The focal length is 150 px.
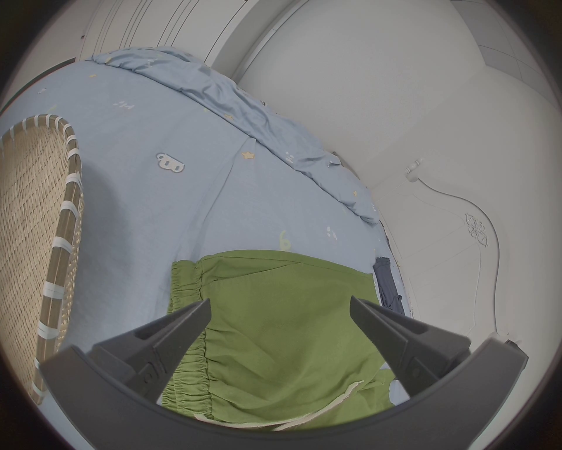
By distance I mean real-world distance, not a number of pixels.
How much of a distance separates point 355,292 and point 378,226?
0.782 meters

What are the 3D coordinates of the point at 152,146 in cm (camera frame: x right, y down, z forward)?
(-21.4, -13.2, 18.7)

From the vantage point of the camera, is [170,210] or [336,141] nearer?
[170,210]

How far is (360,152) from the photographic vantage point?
1423 mm

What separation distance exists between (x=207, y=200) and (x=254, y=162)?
7.36 inches

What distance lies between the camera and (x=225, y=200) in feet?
0.773

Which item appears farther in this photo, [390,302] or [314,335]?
[390,302]

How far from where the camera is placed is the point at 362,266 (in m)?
0.440

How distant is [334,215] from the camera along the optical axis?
49.5 centimetres

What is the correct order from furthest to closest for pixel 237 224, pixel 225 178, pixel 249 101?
pixel 249 101
pixel 225 178
pixel 237 224

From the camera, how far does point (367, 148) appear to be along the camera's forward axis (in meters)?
1.383

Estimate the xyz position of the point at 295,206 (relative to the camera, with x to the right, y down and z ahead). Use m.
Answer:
(0.034, -0.046, 0.362)

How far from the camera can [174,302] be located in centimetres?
10.6

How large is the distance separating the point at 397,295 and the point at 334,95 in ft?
5.030

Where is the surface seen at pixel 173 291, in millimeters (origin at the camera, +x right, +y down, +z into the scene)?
(-96, 58, 111)

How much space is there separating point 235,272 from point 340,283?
0.737ft

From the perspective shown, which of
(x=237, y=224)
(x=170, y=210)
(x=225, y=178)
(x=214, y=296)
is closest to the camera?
(x=214, y=296)

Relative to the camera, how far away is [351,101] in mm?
1059

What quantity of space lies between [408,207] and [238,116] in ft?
3.870

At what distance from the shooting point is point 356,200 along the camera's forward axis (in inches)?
25.61

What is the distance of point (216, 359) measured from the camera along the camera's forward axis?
0.336 ft

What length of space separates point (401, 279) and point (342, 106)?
1462mm

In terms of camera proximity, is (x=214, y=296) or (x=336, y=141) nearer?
(x=214, y=296)
